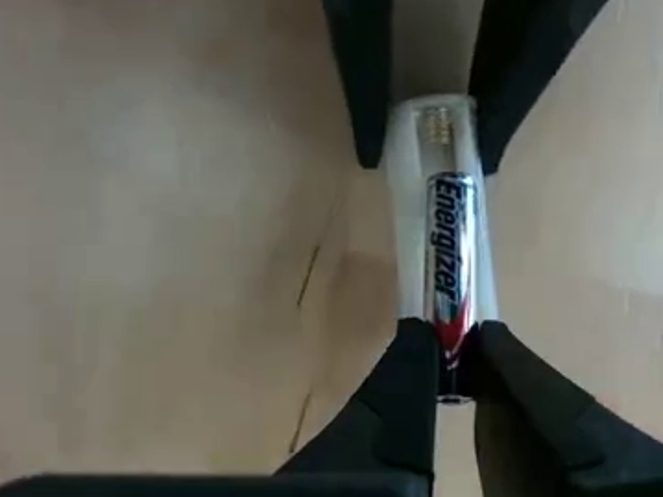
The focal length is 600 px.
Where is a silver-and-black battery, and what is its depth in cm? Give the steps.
Location: (431, 148)
Edge pixels: (397, 254), (489, 244)
Size in pixels = √((489 − 397)² + (254 − 244)²) = 93 px
True size ≈ 1.8 cm
Depth = focal length × true size ÷ size in pixels = 600 × 1.8 ÷ 93 = 11.6 cm
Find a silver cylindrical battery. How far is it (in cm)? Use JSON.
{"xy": [451, 272], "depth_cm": 10.9}
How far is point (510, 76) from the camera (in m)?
0.114
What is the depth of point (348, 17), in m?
0.102
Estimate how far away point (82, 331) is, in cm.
12.5
